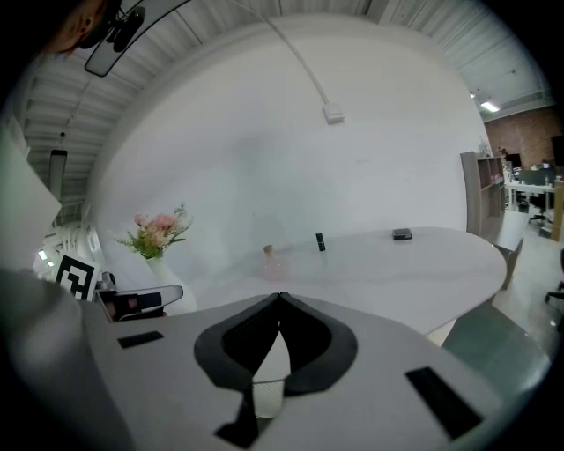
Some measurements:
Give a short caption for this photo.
Gripper's fisheye view of a white office table
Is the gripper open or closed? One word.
Closed
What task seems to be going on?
A gripper seems to be approaching small items on a white table, perhaps to pick one up.
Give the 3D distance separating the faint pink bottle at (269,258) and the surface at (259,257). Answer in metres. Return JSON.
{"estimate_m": 0.24}
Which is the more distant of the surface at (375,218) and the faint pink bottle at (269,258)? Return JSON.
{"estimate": "surface at (375,218)"}
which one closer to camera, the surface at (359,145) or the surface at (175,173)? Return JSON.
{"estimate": "surface at (359,145)"}
